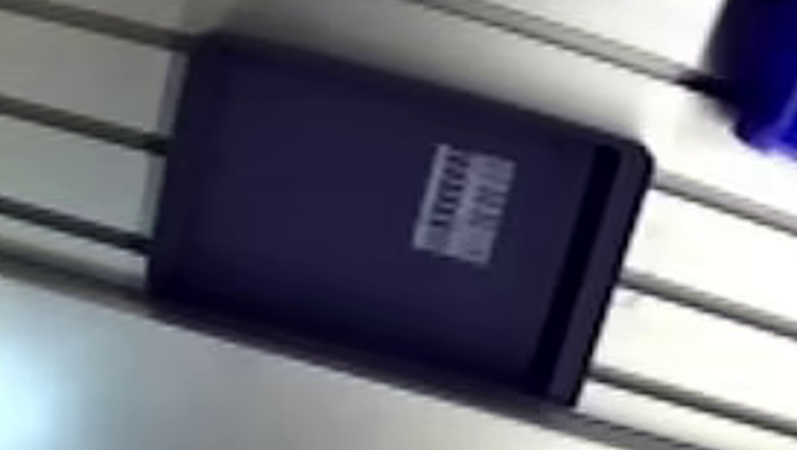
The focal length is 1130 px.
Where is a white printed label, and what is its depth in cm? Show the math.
Location: (465, 203)
Edge pixels: (450, 255), (477, 153)
Apparent size = √((477 - 450)² + (255 - 153)²) = 106 px
True size ≈ 4.9 cm
Distance = focal length · true size / apparent size = 1130 · 4.9 / 106 = 52.2 cm
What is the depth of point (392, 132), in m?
0.497
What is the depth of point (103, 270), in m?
0.524
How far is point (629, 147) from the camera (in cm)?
47.9
